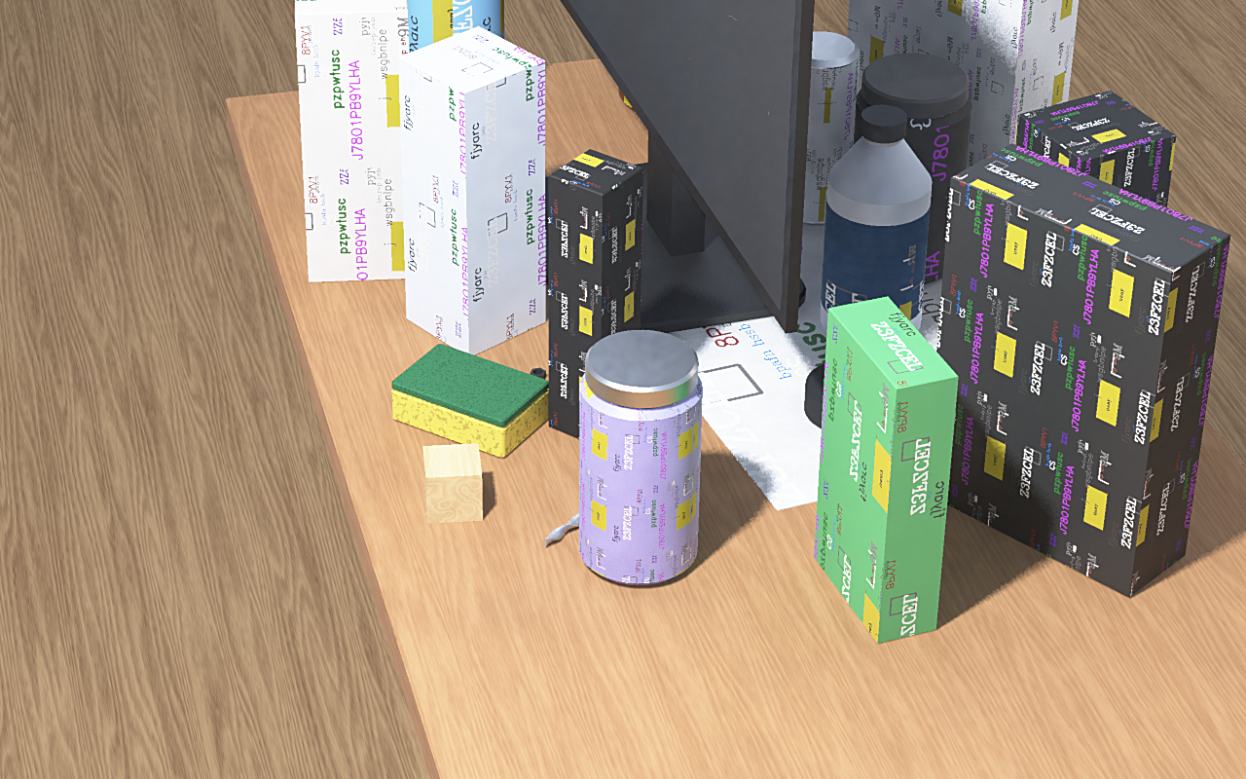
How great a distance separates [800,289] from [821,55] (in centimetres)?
16.8

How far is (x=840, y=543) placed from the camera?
1.81 meters

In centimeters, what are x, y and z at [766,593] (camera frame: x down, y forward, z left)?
(12.3, 182.4, -8.7)

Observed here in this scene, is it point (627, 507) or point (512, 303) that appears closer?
point (627, 507)

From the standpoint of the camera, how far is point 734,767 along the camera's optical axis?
1.69 m

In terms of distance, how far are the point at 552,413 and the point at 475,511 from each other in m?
0.11

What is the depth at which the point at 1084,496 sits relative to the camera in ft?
5.95

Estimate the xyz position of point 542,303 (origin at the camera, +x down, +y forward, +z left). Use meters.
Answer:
(-0.059, 2.067, 0.055)

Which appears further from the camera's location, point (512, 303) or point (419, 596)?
point (512, 303)

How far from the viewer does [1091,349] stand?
1762mm

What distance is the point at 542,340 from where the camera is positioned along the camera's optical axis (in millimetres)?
2060

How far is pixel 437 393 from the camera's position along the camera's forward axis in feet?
6.39

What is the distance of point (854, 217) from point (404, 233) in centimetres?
30.4

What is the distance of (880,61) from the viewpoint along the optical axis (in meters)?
2.09

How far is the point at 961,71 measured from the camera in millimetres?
2077

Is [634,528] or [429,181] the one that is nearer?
[634,528]

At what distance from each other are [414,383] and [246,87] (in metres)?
1.90
